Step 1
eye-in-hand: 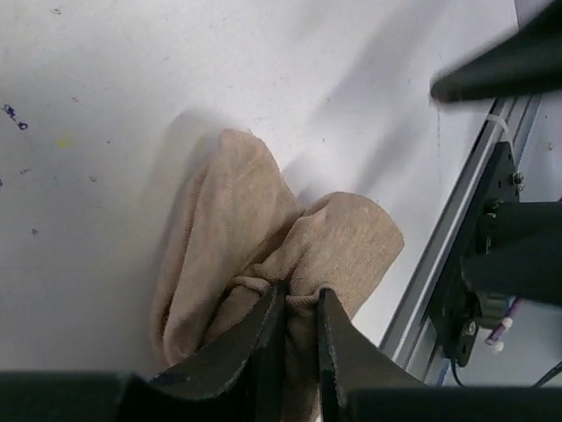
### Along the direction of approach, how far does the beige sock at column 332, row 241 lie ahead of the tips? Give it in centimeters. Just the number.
1.2

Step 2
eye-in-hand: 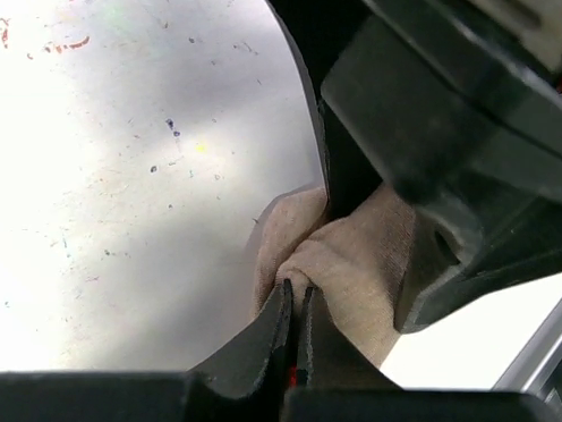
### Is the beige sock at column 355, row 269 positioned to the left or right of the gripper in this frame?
right

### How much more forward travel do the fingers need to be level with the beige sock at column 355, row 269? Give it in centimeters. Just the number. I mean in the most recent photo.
0.6

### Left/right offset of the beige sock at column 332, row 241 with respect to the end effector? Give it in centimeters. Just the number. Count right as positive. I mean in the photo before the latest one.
1.0

